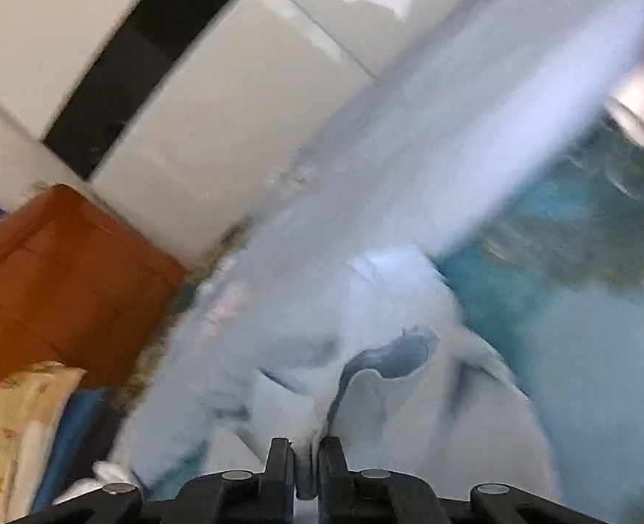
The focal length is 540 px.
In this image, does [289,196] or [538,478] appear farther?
[289,196]

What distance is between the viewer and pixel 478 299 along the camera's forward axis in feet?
1.24

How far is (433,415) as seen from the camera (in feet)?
0.95

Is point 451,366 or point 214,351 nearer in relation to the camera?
point 451,366

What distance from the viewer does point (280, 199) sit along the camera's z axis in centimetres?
127.5

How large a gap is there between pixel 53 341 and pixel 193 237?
0.89m

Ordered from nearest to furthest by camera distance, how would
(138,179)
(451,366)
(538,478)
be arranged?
(538,478)
(451,366)
(138,179)

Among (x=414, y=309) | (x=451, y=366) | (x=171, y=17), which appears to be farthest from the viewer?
(x=171, y=17)

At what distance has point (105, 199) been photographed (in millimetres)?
2107

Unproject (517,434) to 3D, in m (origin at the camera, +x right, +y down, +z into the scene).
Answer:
(0.094, 0.080, 0.239)

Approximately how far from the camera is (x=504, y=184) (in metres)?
0.43

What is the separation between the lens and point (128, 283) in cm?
166.3

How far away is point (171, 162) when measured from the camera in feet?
6.64

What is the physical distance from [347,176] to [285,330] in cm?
29.9

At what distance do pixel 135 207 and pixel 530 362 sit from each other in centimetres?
204.4

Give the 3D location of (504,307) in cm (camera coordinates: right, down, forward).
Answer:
(12.0, 2.8, 34.4)

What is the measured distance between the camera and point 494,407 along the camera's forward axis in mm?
267

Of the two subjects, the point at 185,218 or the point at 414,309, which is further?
the point at 185,218

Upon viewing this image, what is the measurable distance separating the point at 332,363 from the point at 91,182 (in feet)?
6.25

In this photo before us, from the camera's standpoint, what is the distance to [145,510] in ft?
0.27

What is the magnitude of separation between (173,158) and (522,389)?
192.9cm

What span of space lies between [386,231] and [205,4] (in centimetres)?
163.4

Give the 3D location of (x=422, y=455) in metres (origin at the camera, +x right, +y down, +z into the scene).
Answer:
(0.055, 0.104, 0.279)
